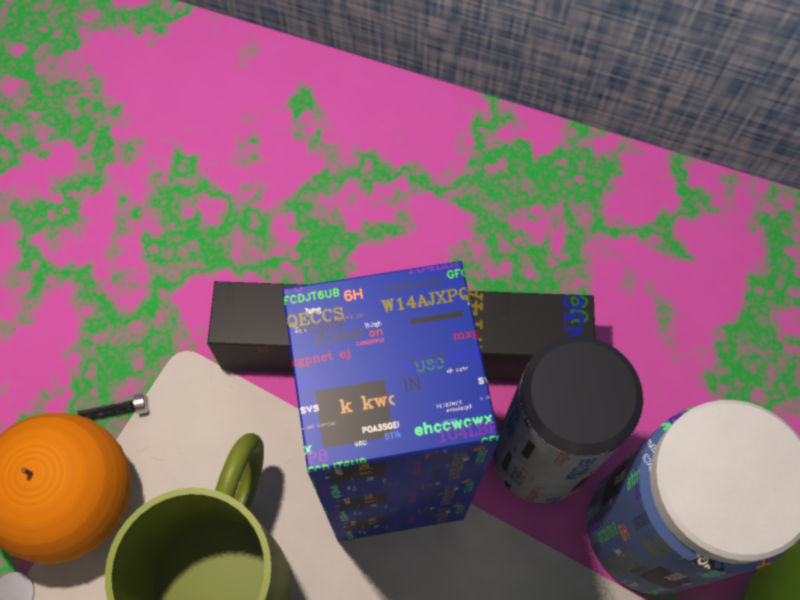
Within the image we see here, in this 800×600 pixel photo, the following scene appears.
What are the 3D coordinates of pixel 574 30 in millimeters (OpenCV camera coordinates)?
(127, -196, 717)

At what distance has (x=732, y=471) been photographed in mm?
396

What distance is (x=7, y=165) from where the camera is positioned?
1.998ft

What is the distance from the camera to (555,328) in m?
0.521

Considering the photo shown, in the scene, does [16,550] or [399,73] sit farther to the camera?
[399,73]

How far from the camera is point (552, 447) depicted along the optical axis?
0.418 metres

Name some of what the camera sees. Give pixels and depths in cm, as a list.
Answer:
- box (391, 398): 35.4 cm
- bolt (120, 407): 54.6 cm

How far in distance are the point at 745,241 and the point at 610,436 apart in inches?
9.23

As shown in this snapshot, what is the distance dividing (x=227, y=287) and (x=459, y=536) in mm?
183

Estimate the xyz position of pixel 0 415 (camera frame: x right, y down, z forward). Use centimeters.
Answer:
(-22.4, 6.5, 55.3)

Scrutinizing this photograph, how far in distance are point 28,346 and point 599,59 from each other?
0.451 meters

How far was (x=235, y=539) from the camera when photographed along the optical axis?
52.5 cm

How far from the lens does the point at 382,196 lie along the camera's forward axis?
0.603 meters

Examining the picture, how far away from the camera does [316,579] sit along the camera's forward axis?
522 mm

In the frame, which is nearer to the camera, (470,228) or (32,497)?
(32,497)

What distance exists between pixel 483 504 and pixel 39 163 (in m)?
0.340

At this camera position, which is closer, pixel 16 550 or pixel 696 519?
pixel 696 519

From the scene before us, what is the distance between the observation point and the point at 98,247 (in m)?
0.590
